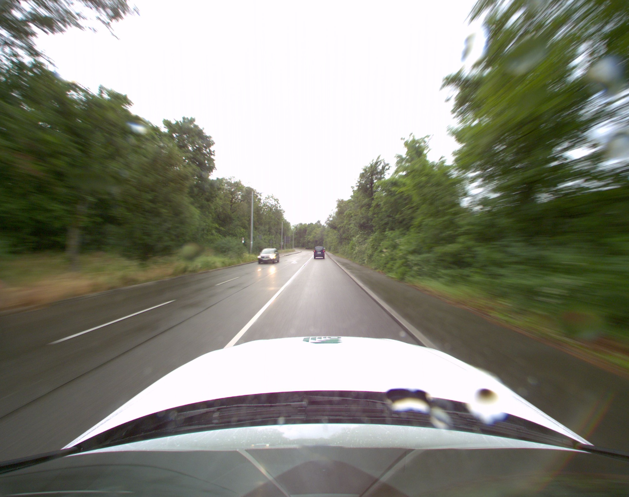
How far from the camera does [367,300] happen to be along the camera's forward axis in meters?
6.81

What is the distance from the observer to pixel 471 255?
26.7 ft

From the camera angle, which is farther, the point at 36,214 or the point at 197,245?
the point at 197,245

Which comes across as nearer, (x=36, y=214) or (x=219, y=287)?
(x=219, y=287)

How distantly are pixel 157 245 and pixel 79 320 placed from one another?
771 cm

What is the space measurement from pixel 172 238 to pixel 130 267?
3.06 m

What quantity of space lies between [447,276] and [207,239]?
3680 cm

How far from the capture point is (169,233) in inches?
486

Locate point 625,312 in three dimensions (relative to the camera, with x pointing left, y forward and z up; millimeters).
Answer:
(-4438, 3403, -931)

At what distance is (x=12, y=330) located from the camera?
3.72 metres

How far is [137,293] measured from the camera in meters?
7.95

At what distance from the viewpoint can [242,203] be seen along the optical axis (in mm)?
48896

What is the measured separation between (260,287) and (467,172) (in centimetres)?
740

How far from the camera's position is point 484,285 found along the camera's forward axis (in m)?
6.16

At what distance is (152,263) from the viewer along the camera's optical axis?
465 inches

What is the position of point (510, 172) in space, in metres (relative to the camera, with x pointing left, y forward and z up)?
(-6.11, 7.49, 2.33)

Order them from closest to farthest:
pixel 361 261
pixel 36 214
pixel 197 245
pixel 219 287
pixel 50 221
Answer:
pixel 219 287, pixel 36 214, pixel 50 221, pixel 361 261, pixel 197 245

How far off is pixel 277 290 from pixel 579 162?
9.26m

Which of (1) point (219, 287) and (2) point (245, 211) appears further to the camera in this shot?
(2) point (245, 211)

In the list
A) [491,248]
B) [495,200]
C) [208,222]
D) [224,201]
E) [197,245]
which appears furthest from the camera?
[224,201]

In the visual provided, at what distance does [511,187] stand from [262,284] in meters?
9.29

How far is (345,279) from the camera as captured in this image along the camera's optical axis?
1106 cm

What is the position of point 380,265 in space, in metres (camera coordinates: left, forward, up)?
(-3.88, 14.93, -1.17)
